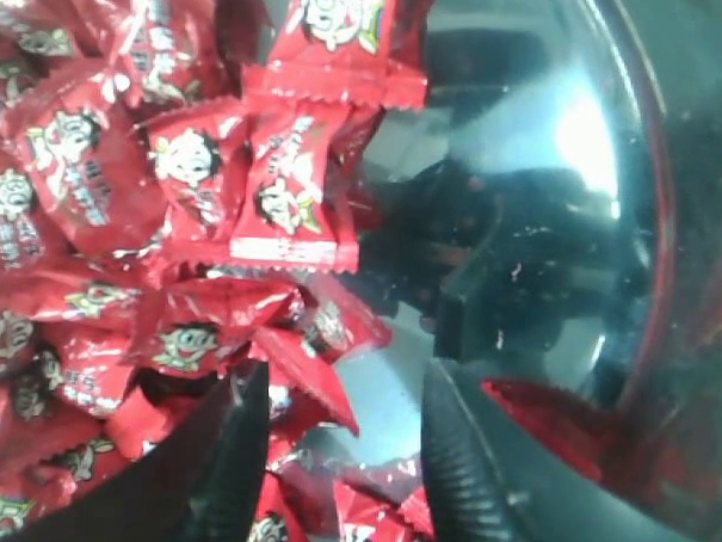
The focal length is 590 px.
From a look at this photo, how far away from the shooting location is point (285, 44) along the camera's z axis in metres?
0.11

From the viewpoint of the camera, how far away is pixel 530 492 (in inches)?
2.91

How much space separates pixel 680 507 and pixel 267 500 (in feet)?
0.31

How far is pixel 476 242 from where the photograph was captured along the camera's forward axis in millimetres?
127

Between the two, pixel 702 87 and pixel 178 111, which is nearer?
pixel 702 87

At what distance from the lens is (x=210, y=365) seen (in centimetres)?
13.4

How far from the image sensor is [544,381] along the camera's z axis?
0.13 m

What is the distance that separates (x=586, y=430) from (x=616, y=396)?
0.41 inches

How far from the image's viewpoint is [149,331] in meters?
0.13

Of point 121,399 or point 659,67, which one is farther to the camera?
point 121,399

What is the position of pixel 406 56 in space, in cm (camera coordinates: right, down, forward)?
(0.9, -4.1, 11.2)

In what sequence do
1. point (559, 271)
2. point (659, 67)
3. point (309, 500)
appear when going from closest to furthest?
point (659, 67), point (559, 271), point (309, 500)

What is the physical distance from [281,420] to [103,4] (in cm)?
10.0

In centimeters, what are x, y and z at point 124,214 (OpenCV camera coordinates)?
(-5.1, -1.2, 12.7)

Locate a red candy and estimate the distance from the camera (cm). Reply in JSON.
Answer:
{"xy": [306, 383], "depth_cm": 13.1}

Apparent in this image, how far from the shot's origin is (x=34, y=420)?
0.444ft

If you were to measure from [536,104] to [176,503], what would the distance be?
0.308ft

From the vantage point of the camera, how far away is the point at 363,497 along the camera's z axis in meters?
0.15
